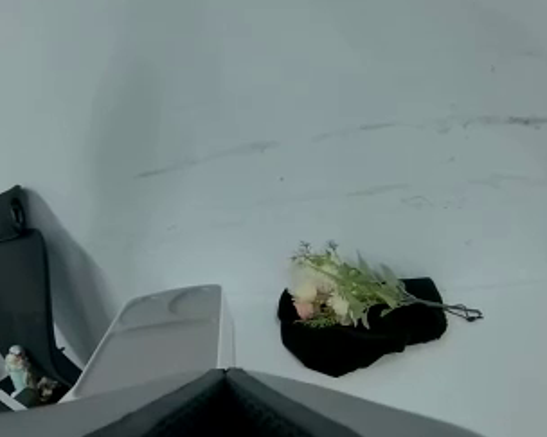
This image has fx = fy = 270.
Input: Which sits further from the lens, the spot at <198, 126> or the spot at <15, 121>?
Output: the spot at <15, 121>
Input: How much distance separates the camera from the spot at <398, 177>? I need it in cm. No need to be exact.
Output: roughly 46 centimeters
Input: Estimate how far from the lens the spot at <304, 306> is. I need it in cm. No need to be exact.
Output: roughly 45 centimeters
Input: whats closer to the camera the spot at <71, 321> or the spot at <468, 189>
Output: the spot at <468, 189>
